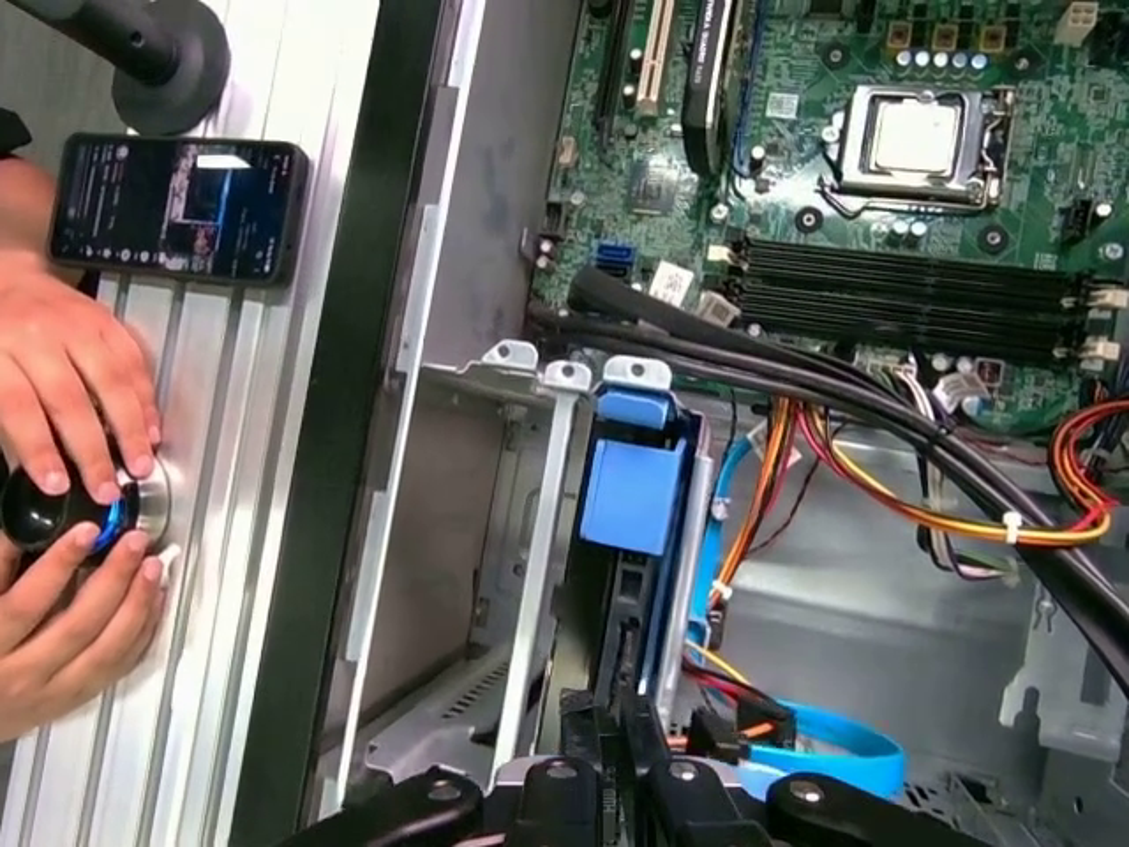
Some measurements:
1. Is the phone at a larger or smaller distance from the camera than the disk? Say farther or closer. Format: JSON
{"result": "farther"}
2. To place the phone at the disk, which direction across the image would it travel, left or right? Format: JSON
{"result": "right"}
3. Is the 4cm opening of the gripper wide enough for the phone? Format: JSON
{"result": false}
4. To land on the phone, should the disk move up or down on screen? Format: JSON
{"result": "up"}
